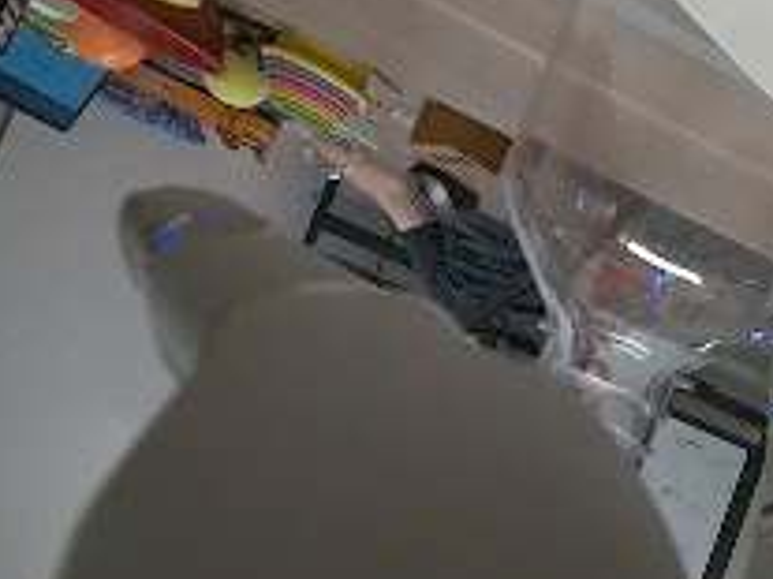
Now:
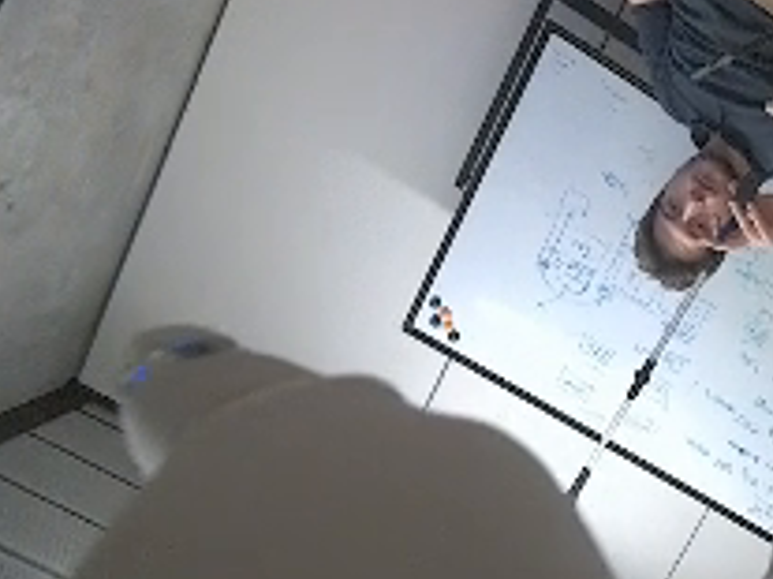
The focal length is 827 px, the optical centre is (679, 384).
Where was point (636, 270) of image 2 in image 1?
hidden
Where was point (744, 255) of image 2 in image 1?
hidden
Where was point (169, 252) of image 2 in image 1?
out of view
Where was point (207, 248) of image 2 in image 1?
out of view
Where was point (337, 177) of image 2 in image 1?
[92, 438]
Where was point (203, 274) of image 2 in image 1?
out of view
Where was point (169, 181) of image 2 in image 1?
out of view
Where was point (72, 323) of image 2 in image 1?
out of view
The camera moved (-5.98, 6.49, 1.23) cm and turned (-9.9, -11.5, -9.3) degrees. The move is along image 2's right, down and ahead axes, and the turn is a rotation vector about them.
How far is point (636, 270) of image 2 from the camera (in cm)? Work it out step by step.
In image 1: hidden, so can't triangulate
Estimated depth ≈ 207.4 cm
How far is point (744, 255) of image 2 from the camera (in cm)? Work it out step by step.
In image 1: hidden, so can't triangulate
Estimated depth ≈ 207.7 cm
